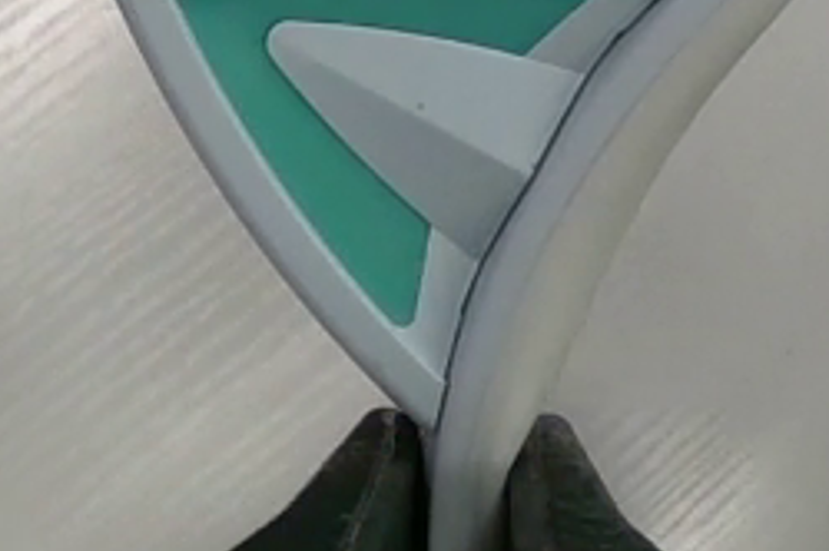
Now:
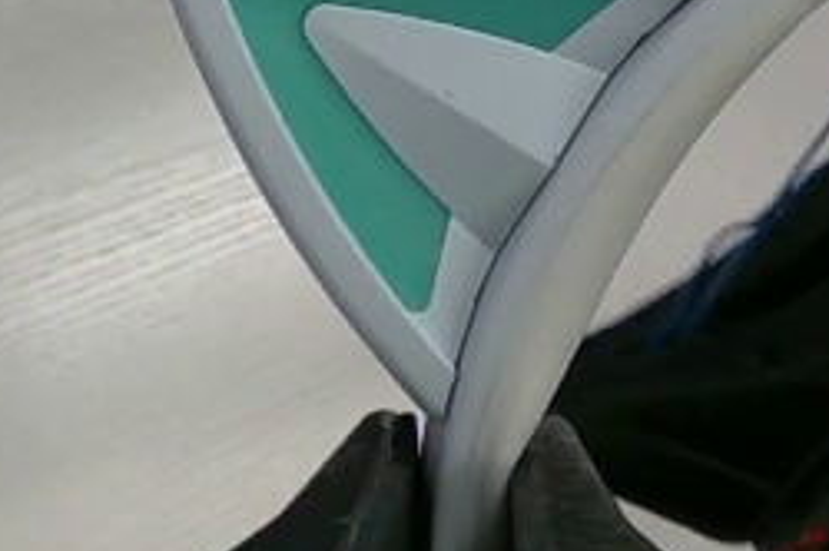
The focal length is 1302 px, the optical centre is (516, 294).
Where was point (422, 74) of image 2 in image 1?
moved
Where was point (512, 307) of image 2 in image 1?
moved
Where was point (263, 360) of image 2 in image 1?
out of view
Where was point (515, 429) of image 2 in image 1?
moved
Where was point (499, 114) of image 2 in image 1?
moved
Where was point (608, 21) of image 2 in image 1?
moved
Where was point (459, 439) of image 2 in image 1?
moved
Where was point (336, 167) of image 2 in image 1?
moved
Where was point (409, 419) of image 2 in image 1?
on the gripper
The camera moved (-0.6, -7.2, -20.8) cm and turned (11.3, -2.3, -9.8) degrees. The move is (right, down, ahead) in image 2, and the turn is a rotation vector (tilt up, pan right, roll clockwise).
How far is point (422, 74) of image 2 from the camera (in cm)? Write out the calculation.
In image 1: it moved, so can't triangulate
Depth by eye ≈ 11.4 cm
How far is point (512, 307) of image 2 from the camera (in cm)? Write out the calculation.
In image 1: it moved, so can't triangulate
Depth by eye ≈ 11.9 cm
